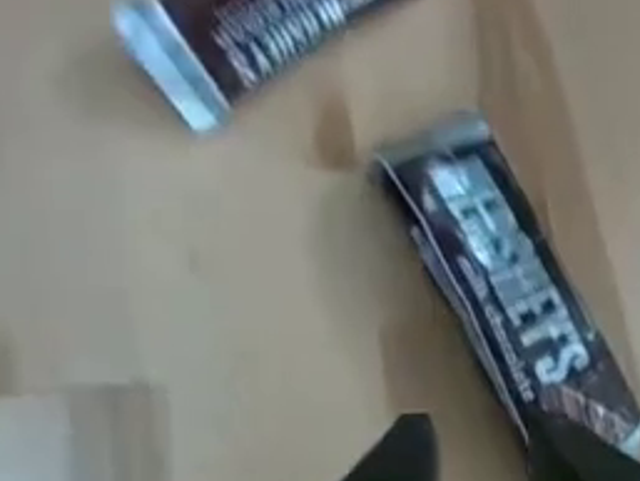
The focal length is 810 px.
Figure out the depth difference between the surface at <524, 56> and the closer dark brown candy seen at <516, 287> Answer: ~1.4 inches
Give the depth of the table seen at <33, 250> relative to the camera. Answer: ~6.5 inches
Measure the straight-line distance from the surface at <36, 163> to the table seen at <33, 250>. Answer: ~0.7 inches
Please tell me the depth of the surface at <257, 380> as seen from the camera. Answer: ~6.4 inches
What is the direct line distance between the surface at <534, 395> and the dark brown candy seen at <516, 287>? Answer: ~0.9 inches
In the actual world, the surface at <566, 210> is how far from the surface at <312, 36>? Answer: ~2.7 inches
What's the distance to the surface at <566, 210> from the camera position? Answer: ~7.3 inches
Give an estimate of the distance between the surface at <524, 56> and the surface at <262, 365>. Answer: ~3.9 inches
